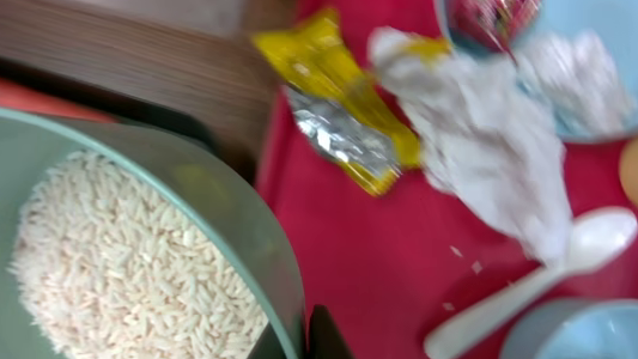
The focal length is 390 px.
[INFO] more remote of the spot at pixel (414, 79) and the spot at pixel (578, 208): The spot at pixel (578, 208)
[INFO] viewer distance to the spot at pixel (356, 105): 0.237 m
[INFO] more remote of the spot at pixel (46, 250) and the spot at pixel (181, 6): The spot at pixel (181, 6)
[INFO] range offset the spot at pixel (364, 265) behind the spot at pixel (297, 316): 0.172 m
